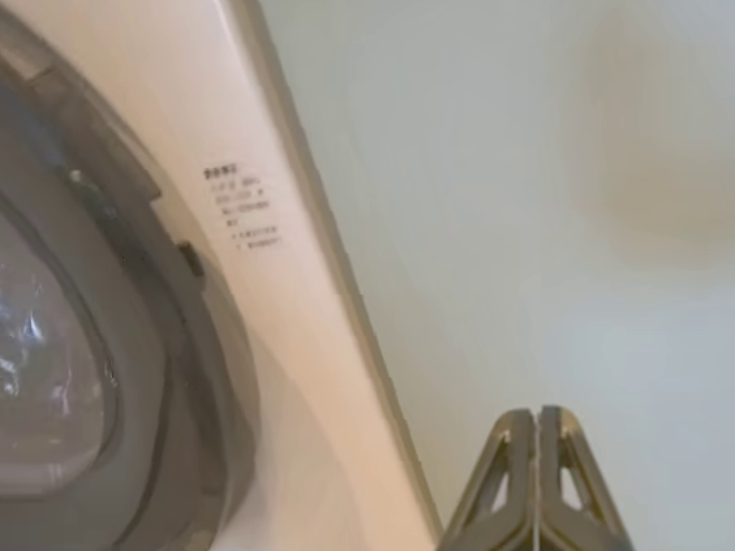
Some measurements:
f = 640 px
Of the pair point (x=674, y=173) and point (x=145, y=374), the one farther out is point (x=145, y=374).
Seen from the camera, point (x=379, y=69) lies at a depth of 326mm.
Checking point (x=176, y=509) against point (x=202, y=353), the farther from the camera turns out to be point (x=176, y=509).
